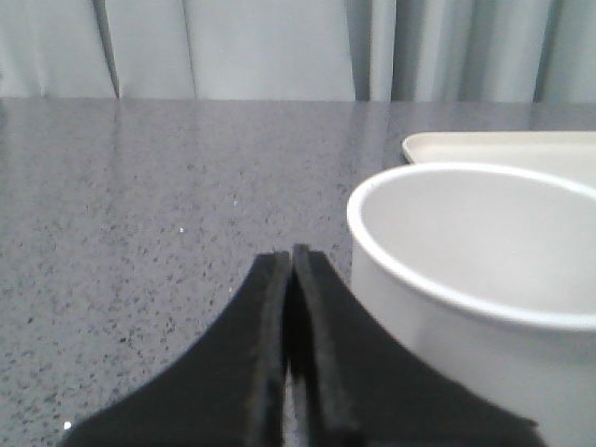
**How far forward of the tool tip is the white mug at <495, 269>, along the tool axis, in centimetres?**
Something like 8.2 centimeters.

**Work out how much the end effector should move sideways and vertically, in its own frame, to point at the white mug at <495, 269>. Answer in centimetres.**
It's 8.2 centimeters right and 3.8 centimeters down in the gripper's frame.

